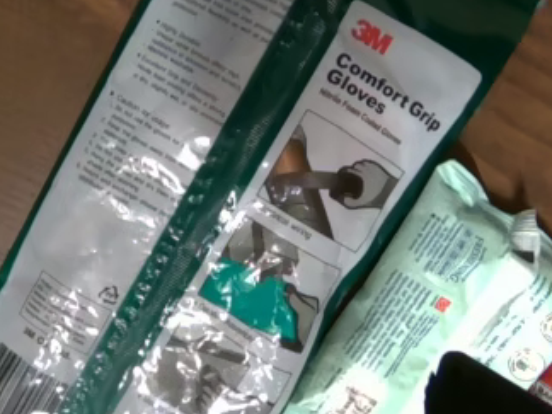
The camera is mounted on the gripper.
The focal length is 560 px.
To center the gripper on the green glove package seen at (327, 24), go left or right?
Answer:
right
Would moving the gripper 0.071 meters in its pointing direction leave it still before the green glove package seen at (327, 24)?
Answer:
Yes
